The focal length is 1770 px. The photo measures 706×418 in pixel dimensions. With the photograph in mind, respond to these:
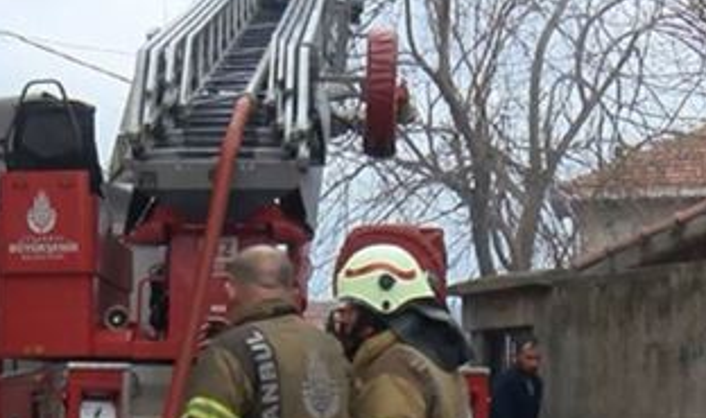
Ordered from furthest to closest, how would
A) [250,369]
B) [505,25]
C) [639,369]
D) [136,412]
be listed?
[505,25]
[639,369]
[136,412]
[250,369]

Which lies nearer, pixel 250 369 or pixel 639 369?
pixel 250 369

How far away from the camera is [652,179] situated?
20348 millimetres

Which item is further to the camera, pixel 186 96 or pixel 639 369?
pixel 639 369

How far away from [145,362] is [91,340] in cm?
49

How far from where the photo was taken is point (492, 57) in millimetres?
19890

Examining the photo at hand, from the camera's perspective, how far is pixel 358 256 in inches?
206

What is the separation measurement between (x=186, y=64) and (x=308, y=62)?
0.66m

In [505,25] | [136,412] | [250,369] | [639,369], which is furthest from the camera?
[505,25]

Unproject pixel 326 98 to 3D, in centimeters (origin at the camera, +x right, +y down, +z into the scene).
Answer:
(-15, -61, 985)

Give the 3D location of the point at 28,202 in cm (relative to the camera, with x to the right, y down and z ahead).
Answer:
(-167, -4, 907)

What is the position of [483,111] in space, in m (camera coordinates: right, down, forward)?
(1.45, -1.08, 19.85)

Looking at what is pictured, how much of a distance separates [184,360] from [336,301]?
7.86 ft

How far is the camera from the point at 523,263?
65.9 ft

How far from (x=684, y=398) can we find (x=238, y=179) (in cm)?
323

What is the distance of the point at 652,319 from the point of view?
10.9 m

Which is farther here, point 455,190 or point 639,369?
point 455,190

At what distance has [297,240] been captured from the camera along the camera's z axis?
9.31 metres

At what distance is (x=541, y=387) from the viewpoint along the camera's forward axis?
1226cm

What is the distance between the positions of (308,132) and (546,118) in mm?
11365

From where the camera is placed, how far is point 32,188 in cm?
907

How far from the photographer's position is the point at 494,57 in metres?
19.9

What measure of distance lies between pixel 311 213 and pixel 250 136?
55cm
